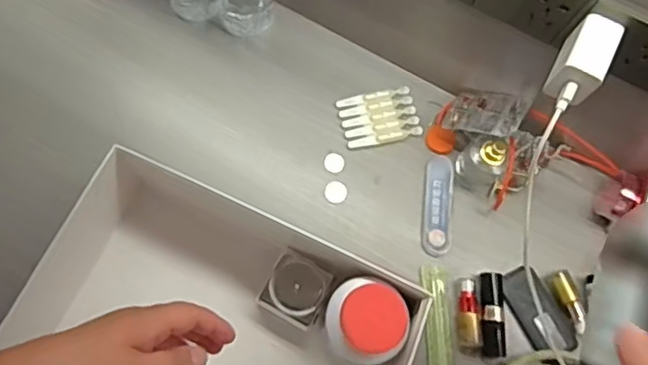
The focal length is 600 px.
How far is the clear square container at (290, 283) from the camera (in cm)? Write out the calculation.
Opposite edges: (312, 259), (282, 318)
Physical size: about 6.1 cm
Size in pixels = sqrt((312 - 282)^2 + (318 - 259)^2) = 66 px
Distance = focal length * physical size / size in pixels = 600 * 6.1 / 66 = 55.5 cm
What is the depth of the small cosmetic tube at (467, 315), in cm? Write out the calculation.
Opposite edges: (466, 278), (470, 351)
Physical size: about 7.0 cm
Size in pixels = sqrt((470 - 466)^2 + (351 - 278)^2) = 73 px
Distance = focal length * physical size / size in pixels = 600 * 7.0 / 73 = 57.5 cm
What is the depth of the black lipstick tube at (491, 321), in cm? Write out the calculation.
Opposite edges: (490, 272), (494, 359)
Physical size: about 8.3 cm
Size in pixels = sqrt((494 - 490)^2 + (359 - 272)^2) = 87 px
Distance = focal length * physical size / size in pixels = 600 * 8.3 / 87 = 57.2 cm
